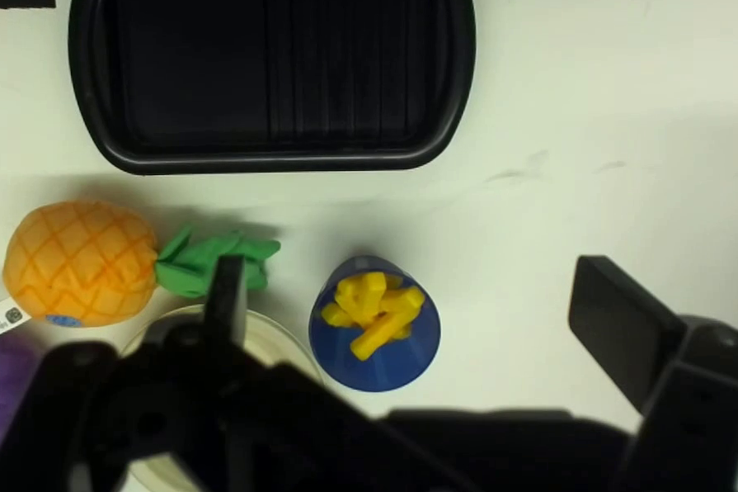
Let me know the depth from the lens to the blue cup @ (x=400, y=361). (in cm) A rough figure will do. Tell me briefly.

Looks like 36 centimetres.

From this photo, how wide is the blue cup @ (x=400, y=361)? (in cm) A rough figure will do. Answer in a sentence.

I'd say 8 centimetres.

